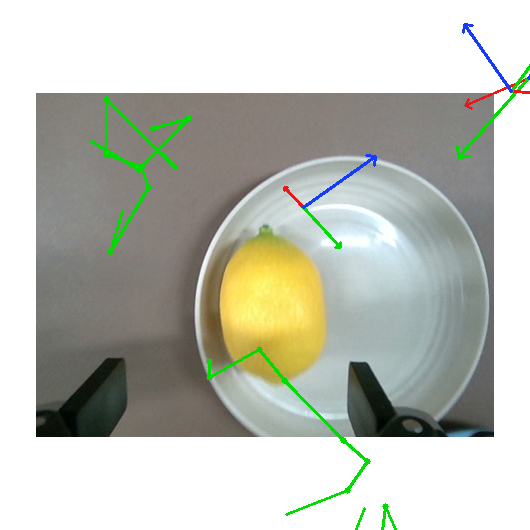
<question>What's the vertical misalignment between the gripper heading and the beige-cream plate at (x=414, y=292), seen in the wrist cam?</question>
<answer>0.014 meters up</answer>
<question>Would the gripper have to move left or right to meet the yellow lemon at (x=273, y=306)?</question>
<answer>right</answer>
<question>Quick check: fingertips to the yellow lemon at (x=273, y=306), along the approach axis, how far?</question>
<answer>roughly 0.038 meters</answer>
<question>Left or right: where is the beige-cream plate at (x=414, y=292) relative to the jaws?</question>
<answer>right</answer>
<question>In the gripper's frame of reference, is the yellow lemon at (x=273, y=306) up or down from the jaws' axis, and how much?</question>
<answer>0.022 meters up</answer>
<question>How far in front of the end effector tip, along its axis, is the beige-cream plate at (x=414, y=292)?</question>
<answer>roughly 0.103 meters</answer>
